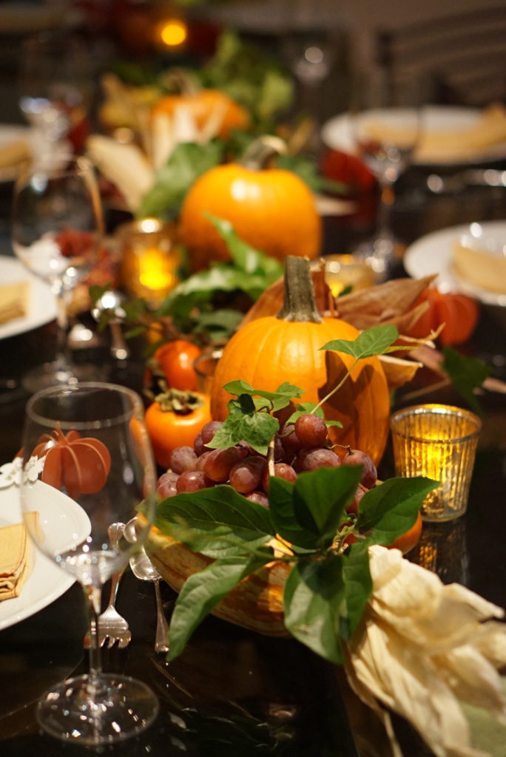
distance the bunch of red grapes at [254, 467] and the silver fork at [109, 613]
Approx. 12.4 cm
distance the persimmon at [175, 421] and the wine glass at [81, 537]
Approx. 24.8 cm
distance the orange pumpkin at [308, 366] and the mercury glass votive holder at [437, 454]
Approx. 10.2 cm
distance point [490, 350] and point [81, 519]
Approx. 60.7 cm
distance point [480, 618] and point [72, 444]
Approx. 22.7 cm
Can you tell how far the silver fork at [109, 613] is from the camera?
Approx. 84.8 cm
